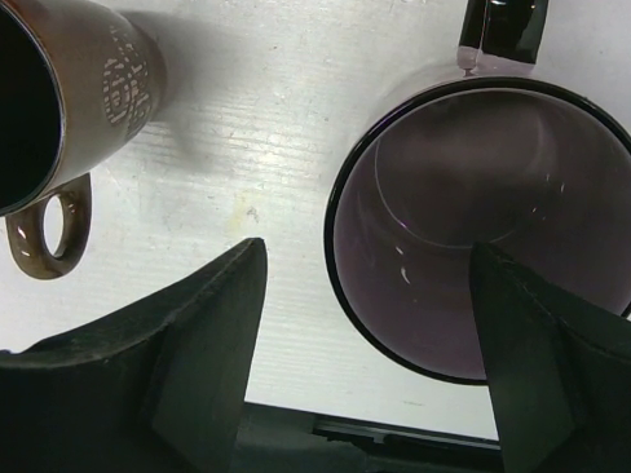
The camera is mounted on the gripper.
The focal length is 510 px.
Only counting the approach direction, the upright purple mug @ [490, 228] is forward of the fingertip plane by 4.5 cm.
The lateral move that lines the hand up with the upright purple mug is 5.1 cm right.
